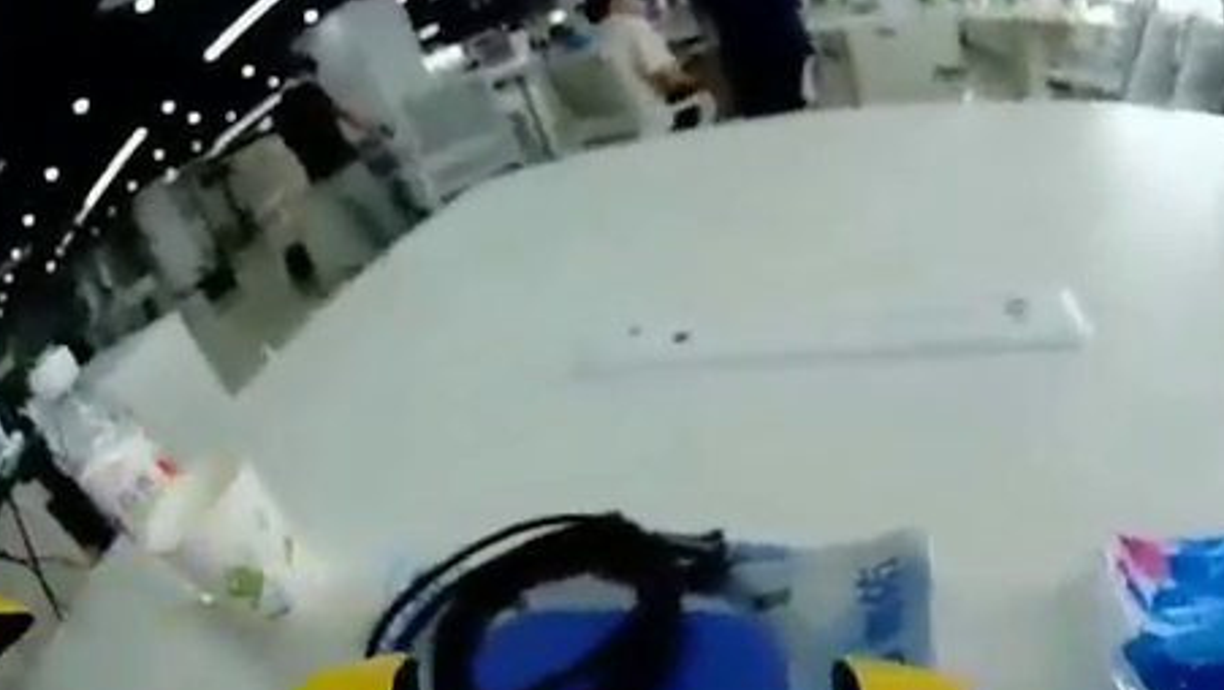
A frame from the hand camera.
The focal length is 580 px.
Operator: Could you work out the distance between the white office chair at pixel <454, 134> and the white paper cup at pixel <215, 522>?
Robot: Around 2719 millimeters.
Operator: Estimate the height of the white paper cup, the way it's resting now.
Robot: Around 79 millimeters.
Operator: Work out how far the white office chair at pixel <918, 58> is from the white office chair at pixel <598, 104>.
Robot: Around 1628 millimeters.
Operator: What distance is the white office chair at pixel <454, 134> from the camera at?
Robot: Around 2449 millimeters.
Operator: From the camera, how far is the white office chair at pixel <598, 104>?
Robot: Around 2013 millimeters.
